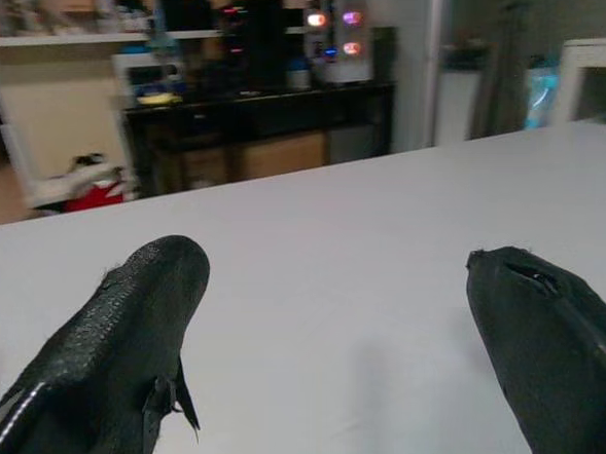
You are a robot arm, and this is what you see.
estimated depth of the surface at column 576, row 314 = 69 millimetres
dist the surface at column 555, row 341 to the surface at column 35, row 367 = 81 millimetres
lens-to-surface at column 555, row 341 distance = 71 millimetres
depth to the surface at column 524, row 330 = 78 millimetres
camera depth of the surface at column 118, row 325 = 63 millimetres
depth of the surface at column 70, row 337 = 61 millimetres
